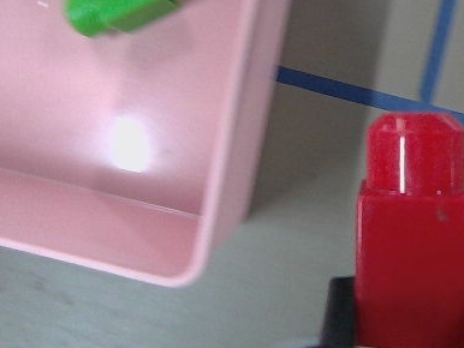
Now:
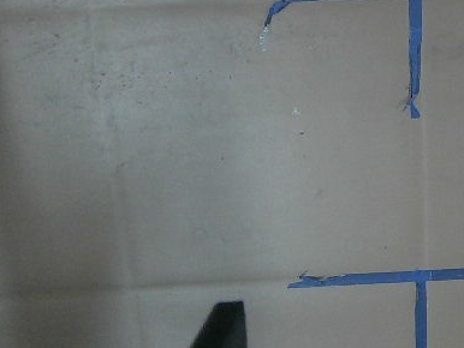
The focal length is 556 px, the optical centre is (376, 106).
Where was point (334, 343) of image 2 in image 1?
out of view
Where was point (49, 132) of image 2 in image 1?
out of view
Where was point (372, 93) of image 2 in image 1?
out of view
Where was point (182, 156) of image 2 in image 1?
out of view
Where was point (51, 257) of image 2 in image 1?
out of view
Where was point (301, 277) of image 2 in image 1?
out of view
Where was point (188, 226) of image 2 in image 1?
out of view
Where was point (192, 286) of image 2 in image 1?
out of view
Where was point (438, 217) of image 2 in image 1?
out of view
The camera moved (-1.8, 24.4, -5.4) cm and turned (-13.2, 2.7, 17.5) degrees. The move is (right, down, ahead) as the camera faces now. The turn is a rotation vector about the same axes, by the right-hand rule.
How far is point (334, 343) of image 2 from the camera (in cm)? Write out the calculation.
Match in image 1: out of view, so can't triangulate
Estimated depth ≈ 49.0 cm
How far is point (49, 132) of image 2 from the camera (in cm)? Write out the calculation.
Match in image 1: out of view, so can't triangulate
Estimated depth ≈ 44.4 cm
